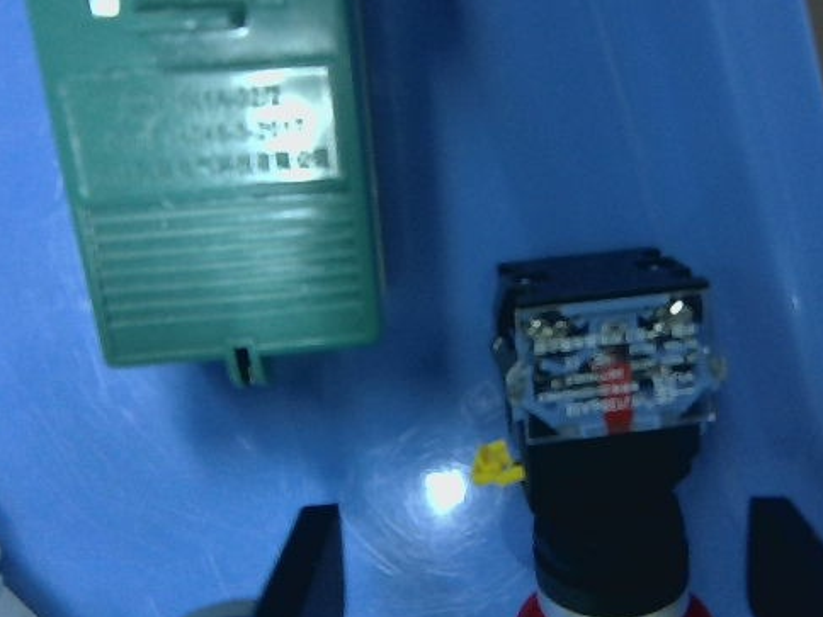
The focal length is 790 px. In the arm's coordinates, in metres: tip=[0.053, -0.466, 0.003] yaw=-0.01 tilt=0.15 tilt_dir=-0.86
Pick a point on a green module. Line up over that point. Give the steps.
Green module: at (211, 177)
Spot straight below the gripper: (540, 530)
Error right in the image ≈ -0.053 m
Error up in the image ≈ 0.077 m
Image right, in the arm's axes = (cos(yaw), sin(yaw)) = (cos(-0.01), sin(-0.01)) = (1.000, -0.010)
Image up, in the arm's axes = (-sin(yaw), cos(yaw)) = (0.010, 1.000)
Move = error right * image right + error up * image up = -0.053 * (1.000, -0.010) + 0.077 * (0.010, 1.000) = (-0.052, 0.078) m
New position = tip + move = (0.053, -0.466) + (-0.052, 0.078) = (0.001, -0.388) m
Length of the move = sqrt((-0.052)^2 + 0.078^2) = 0.094 m
Lined up already (within 0.02 m)? 0.094 >= 0.02, so no
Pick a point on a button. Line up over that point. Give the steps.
Button: at (612, 398)
Spot straight below the gripper: (540, 530)
Error right in the image ≈ 0.010 m
Error up in the image ≈ 0.037 m
Image right, in the arm's axes = (cos(yaw), sin(yaw)) = (cos(-0.01), sin(-0.01)) = (1.000, -0.010)
Image up, in the arm's axes = (-sin(yaw), cos(yaw)) = (0.010, 1.000)
Move = error right * image right + error up * image up = 0.010 * (1.000, -0.010) + 0.037 * (0.010, 1.000) = (0.010, 0.037) m
New position = tip + move = (0.053, -0.466) + (0.010, 0.037) = (0.063, -0.429) m
Length of the move = sqrt(0.010^2 + 0.037^2) = 0.038 m
Lined up already (within 0.02 m)? 0.038 >= 0.02, so no
